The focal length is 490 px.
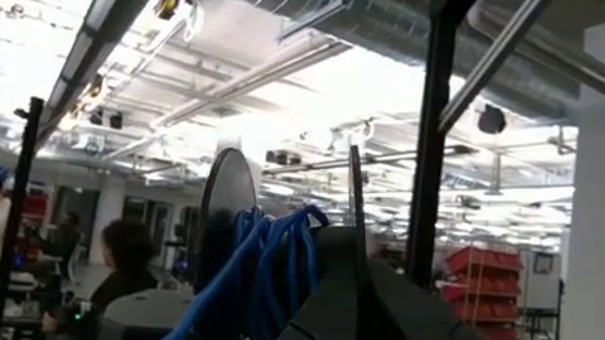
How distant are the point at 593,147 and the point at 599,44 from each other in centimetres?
72.9

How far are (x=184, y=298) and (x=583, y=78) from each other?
355.9cm

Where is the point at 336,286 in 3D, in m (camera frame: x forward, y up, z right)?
(0.086, -0.021, 0.006)

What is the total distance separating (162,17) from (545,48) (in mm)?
2502

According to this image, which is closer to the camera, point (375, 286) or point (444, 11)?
point (375, 286)

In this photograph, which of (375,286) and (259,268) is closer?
(375,286)

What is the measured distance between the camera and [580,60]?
3058mm

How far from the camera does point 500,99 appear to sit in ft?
11.859

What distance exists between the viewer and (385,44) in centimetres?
307.2

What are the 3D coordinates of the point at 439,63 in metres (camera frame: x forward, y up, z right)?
(0.730, 0.158, 0.205)

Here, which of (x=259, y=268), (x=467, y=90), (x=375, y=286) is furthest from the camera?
(x=467, y=90)

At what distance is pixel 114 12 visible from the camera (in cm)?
228.3

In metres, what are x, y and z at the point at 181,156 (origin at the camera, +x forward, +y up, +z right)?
(5.421, 0.144, -1.336)

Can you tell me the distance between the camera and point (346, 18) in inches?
111.38

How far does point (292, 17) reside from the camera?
280.6cm

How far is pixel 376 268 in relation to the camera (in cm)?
9.6

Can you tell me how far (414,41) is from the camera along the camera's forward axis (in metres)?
3.094

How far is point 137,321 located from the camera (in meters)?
0.230

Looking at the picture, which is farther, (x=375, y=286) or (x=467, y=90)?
(x=467, y=90)

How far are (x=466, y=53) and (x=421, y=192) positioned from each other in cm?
268.6

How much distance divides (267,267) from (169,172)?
17.941 feet

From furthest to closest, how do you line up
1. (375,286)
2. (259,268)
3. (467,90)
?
(467,90) → (259,268) → (375,286)
